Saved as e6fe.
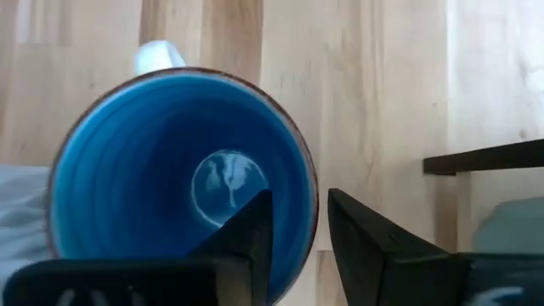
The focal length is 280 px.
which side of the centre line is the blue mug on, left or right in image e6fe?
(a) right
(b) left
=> b
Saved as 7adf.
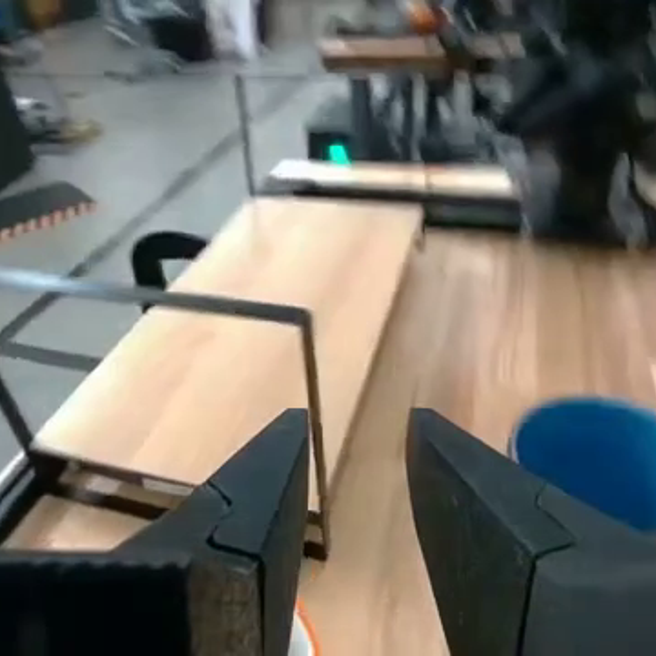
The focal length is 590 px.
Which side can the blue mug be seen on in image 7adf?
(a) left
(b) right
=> b
